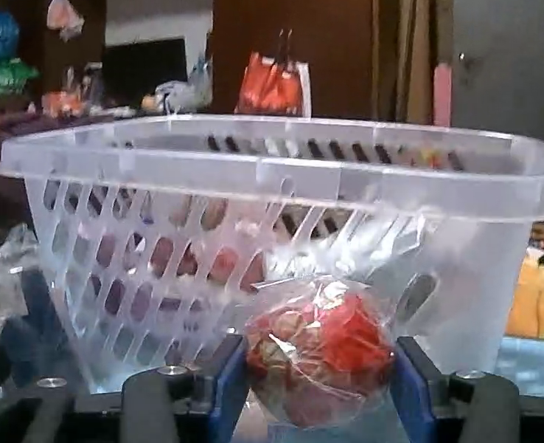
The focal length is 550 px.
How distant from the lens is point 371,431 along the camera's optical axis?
0.231 meters

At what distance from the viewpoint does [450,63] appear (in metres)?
2.480

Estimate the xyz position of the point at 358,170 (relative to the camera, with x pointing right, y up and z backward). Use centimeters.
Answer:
(3.0, 1.8, -18.8)

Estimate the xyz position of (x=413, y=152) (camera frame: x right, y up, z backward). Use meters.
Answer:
(0.094, 0.046, -0.357)

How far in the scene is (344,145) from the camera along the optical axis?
0.376m

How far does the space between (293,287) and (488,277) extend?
9.5cm

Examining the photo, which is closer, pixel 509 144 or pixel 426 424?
pixel 426 424

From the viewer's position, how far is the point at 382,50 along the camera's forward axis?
2377 mm

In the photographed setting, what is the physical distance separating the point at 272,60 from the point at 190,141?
2.164m

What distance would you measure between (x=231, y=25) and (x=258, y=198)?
8.203 feet

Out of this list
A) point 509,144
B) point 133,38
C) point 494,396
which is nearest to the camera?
point 494,396

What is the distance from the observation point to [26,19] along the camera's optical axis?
304.4 cm

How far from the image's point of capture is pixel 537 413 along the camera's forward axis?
0.268ft

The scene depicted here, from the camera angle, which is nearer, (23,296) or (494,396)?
(494,396)

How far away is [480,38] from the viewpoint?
2388 mm

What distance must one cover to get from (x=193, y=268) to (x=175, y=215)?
0.98 inches

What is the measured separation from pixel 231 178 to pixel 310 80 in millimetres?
2312

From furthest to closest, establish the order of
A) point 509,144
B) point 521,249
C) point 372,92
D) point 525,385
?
point 372,92 → point 509,144 → point 525,385 → point 521,249

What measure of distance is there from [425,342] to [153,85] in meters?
3.035

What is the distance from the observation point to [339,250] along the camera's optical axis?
0.685 ft

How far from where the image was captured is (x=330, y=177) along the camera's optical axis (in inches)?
7.57

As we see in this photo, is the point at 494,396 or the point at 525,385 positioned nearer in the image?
the point at 494,396

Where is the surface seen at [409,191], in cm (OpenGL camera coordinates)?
(4.6, 1.0, -18.3)
